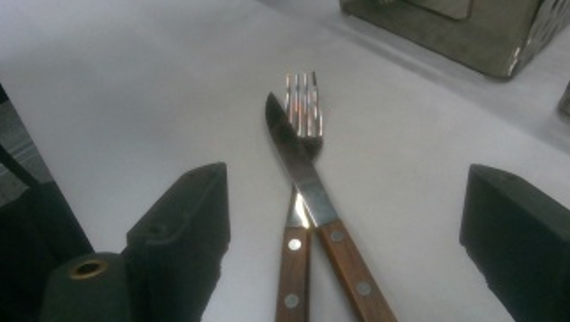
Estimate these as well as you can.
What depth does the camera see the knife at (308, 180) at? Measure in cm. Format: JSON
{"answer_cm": 20.4}
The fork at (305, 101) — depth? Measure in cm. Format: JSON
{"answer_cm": 25.3}
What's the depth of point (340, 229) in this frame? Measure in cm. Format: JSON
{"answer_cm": 18.1}
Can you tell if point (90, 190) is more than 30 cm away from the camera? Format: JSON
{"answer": false}
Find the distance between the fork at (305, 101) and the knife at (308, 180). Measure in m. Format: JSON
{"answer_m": 0.070}
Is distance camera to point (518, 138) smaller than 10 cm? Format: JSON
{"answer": false}
